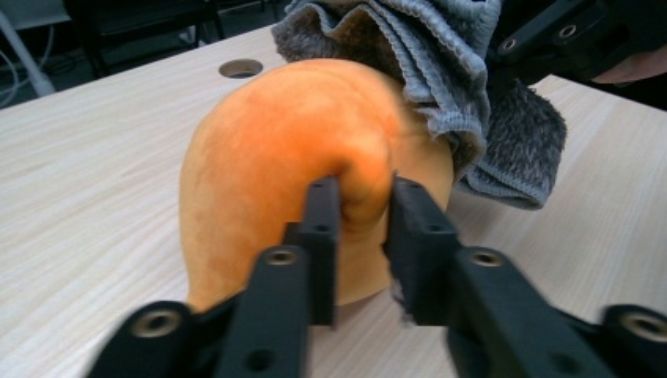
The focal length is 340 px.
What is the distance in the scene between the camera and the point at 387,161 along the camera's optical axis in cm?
10.6

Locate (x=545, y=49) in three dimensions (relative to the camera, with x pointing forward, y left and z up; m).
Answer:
(0.120, -0.075, 0.049)

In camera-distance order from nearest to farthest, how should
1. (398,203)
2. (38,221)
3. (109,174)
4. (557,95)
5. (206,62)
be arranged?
(398,203)
(38,221)
(109,174)
(557,95)
(206,62)

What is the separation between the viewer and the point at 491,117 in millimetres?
159

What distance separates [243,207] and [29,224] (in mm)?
203

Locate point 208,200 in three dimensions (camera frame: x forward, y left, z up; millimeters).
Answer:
(124, 46, -4)

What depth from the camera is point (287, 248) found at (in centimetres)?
7.4

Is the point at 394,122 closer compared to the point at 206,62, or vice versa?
the point at 394,122

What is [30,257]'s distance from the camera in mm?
205

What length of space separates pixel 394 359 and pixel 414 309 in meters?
0.105

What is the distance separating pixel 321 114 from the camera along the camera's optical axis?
10.6 cm

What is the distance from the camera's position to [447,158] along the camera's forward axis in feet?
0.498

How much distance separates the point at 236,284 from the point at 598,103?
411mm

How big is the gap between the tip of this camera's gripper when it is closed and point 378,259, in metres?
0.031

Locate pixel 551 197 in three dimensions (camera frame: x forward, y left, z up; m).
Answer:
(0.255, -0.163, -0.006)

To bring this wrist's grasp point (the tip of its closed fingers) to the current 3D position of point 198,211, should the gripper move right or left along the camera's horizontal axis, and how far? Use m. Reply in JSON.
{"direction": "left", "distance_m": 0.061}

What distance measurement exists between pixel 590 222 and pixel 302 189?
0.233 m

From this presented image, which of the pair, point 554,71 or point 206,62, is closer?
point 554,71

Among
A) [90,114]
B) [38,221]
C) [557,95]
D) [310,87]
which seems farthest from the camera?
[557,95]

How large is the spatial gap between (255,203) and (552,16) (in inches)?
4.71

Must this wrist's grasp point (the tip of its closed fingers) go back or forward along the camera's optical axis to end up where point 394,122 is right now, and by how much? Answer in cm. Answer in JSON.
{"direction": "forward", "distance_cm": 2.4}

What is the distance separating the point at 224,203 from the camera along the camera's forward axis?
118 mm

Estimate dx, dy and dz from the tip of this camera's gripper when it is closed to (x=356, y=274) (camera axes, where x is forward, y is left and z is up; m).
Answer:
(0.019, 0.001, -0.026)

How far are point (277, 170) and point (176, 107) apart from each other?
26.8 centimetres

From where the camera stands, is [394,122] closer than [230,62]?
Yes

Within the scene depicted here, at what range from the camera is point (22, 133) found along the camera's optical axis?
294 mm

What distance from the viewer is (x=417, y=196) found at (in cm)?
9.3
